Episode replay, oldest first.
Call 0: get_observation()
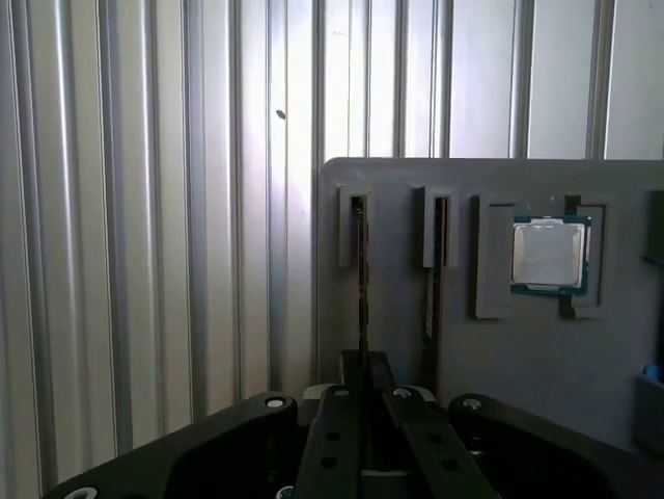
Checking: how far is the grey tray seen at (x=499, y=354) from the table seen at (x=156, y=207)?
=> Somewhere around 183 millimetres.
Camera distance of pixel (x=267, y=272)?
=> 204 millimetres.
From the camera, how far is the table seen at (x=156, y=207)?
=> Close to 200 millimetres.
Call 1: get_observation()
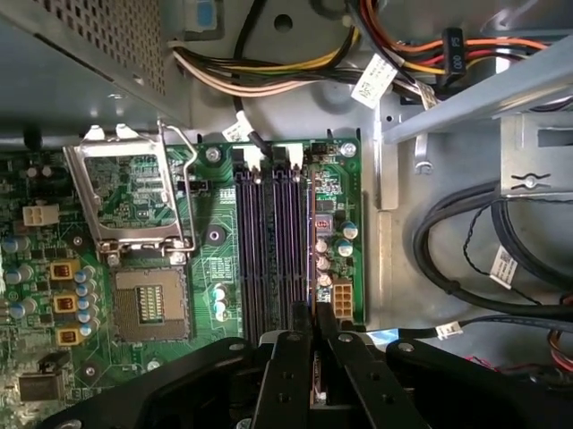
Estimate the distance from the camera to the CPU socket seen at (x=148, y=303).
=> Roughly 195 millimetres from the viewpoint.
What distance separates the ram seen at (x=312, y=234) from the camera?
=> Its depth is about 187 millimetres.
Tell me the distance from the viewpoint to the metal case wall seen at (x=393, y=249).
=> Close to 209 millimetres.
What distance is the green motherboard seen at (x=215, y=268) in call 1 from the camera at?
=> I'd estimate 195 millimetres.
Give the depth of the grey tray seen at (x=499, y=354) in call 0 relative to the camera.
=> About 201 millimetres.
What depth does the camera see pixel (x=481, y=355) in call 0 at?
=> Roughly 201 millimetres from the viewpoint.
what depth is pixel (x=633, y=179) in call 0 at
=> Looks like 194 millimetres.
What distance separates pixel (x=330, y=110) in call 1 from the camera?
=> 198 millimetres from the camera.
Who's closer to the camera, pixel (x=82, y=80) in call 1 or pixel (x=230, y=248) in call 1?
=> Pixel (x=82, y=80) in call 1 sits closer.
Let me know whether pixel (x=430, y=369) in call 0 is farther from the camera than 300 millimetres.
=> No.
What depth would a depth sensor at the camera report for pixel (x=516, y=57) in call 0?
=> Roughly 196 millimetres from the viewpoint.
